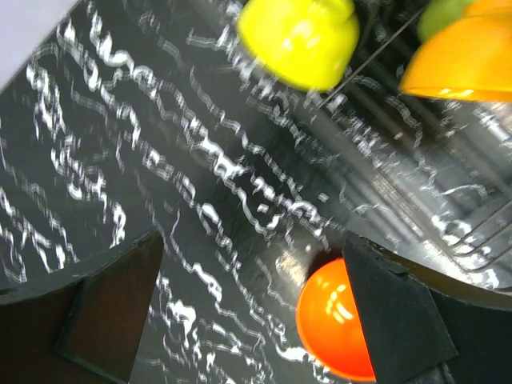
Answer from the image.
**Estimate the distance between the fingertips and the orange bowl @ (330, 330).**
208 millimetres

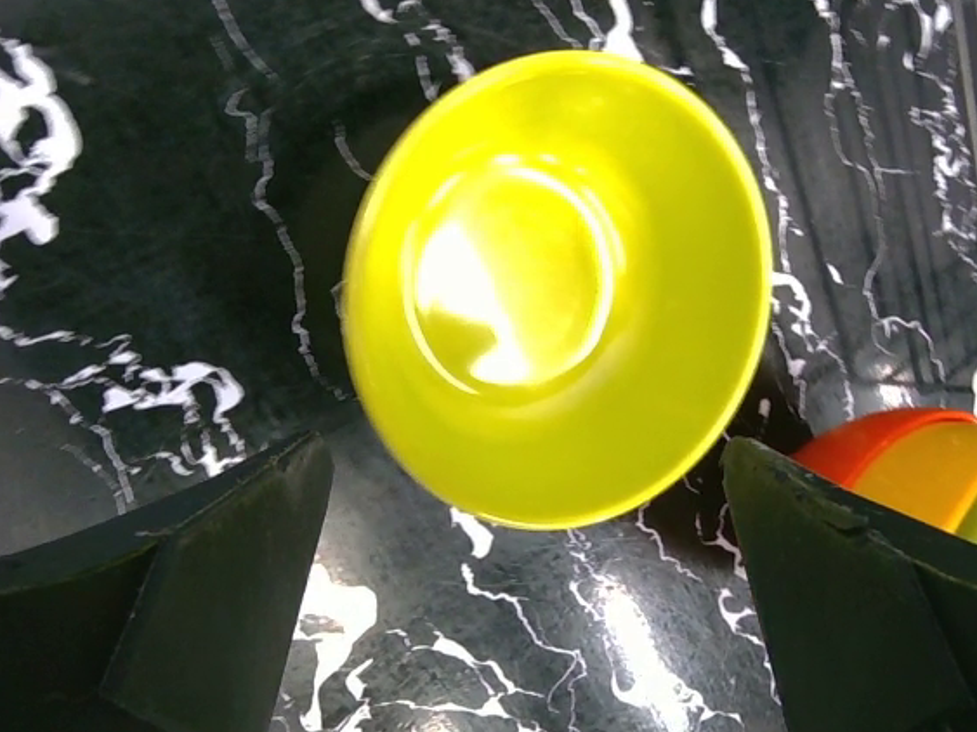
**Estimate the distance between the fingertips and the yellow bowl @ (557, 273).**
71 millimetres

